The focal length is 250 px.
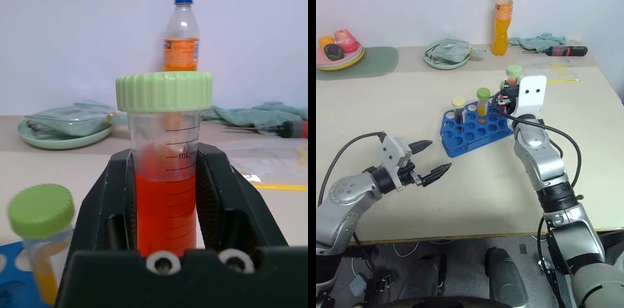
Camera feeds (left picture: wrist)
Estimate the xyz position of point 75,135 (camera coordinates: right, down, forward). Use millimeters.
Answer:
(-137, -33, 438)

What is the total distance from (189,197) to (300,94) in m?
0.591

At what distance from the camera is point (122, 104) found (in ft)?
0.272

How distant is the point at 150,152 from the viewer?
0.086m

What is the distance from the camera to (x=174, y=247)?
9.8cm

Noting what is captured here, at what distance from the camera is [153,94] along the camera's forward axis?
7.5 cm

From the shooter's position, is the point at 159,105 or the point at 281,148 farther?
the point at 281,148

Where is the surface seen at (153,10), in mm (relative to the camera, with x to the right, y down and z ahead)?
(-2, -283, 497)

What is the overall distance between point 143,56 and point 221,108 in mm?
202

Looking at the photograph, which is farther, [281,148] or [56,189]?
[281,148]

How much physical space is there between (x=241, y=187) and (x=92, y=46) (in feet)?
1.766

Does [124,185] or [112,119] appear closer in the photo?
[124,185]

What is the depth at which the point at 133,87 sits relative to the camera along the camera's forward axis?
77mm

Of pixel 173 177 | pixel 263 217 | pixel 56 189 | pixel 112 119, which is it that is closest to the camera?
pixel 263 217

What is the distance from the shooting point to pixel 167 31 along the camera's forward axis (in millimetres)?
463

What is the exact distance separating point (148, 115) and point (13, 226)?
0.096 metres

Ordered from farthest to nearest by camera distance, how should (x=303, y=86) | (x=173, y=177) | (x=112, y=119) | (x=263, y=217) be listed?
(x=303, y=86)
(x=112, y=119)
(x=173, y=177)
(x=263, y=217)

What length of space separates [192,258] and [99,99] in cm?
56.1

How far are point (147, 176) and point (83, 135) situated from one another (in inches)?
14.72

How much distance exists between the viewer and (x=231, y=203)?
68mm

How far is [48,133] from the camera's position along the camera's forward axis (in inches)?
18.04

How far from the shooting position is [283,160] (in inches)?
16.69

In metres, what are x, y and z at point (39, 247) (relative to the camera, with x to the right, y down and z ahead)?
(-0.062, 0.051, 0.133)
